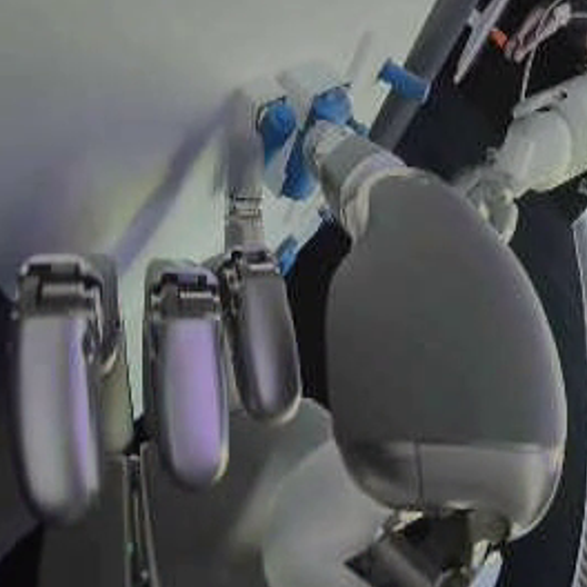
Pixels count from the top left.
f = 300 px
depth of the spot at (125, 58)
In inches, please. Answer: It's roughly 2.7 in from the lens.
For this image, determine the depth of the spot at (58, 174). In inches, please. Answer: About 3.0 in.
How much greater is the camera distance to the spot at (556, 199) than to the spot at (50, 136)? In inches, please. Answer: By about 84.4 in.
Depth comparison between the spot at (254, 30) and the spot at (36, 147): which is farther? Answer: It's the spot at (254, 30).
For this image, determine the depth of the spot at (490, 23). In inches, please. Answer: I'd estimate 43.4 in.
